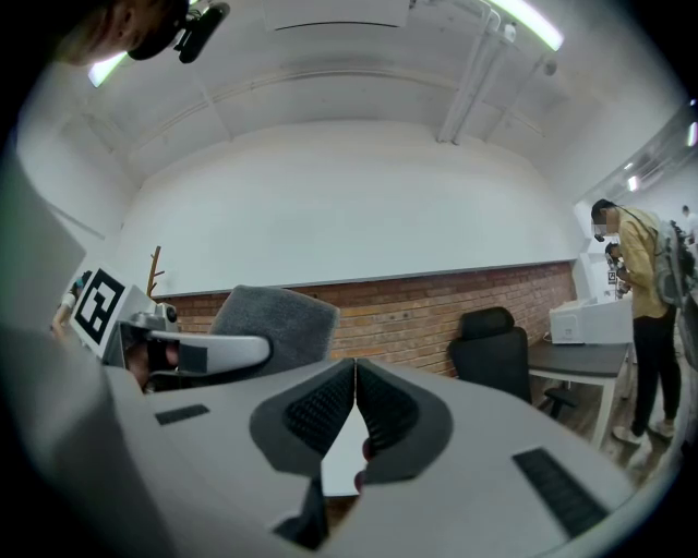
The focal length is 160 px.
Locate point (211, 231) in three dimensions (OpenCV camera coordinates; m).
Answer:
(-1.004, -0.327, 0.925)

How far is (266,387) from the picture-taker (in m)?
0.060

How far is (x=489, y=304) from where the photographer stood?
1.000m

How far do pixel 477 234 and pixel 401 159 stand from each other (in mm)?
834

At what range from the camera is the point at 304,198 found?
1.000 metres

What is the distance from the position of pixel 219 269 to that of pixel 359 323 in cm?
92.3

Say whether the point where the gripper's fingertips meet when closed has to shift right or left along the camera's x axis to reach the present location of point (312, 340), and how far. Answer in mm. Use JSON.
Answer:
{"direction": "left", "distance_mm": 33}

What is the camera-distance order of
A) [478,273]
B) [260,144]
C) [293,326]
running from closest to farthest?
[293,326] < [478,273] < [260,144]

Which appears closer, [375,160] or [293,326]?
[293,326]

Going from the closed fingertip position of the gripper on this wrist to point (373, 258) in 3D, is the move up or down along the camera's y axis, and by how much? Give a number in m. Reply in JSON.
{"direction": "up", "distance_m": 0.158}

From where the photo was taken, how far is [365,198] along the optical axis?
1.013m

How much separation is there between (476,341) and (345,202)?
1.206 metres

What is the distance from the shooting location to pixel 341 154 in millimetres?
1138

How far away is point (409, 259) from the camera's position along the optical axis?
90.7cm

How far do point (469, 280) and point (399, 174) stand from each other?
3.054 feet

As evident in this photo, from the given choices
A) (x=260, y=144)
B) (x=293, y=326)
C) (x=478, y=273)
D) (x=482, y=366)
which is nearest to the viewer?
(x=293, y=326)

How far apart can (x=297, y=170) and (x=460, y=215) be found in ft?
4.087

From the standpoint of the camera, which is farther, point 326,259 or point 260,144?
point 260,144

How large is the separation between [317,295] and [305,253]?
0.263m

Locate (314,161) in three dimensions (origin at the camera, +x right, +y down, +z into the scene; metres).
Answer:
(-0.302, -0.899, 1.103)

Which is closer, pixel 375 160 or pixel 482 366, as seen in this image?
pixel 482 366

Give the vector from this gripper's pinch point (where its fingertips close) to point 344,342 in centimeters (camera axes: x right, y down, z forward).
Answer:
(-4.8, 32.0, 80.1)

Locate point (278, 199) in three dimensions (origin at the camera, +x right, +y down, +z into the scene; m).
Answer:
(-0.506, -0.527, 0.995)

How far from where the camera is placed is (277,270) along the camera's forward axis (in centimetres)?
86.6

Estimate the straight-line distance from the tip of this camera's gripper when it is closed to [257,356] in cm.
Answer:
7.2

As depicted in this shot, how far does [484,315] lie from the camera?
2.888 feet

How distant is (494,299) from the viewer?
1013 mm
